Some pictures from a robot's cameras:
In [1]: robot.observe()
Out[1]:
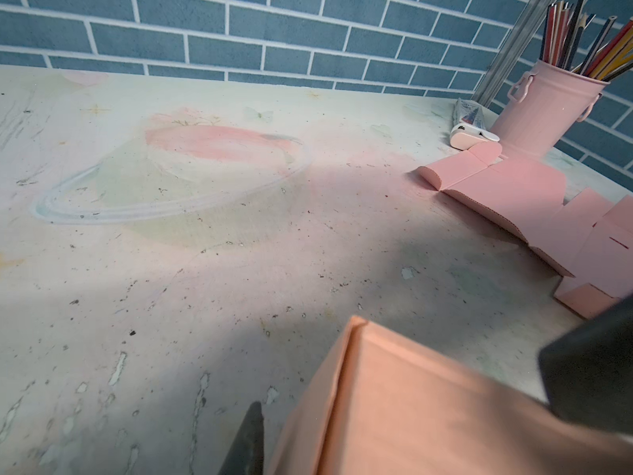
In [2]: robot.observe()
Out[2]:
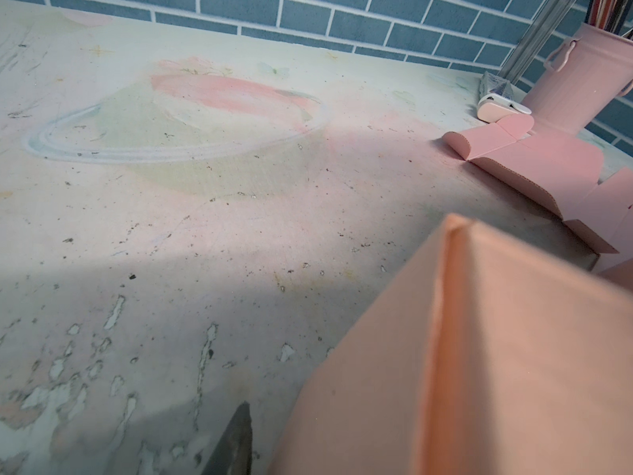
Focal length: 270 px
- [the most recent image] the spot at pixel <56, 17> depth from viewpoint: 11.9 in
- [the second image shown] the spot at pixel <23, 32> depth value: 10.3 in
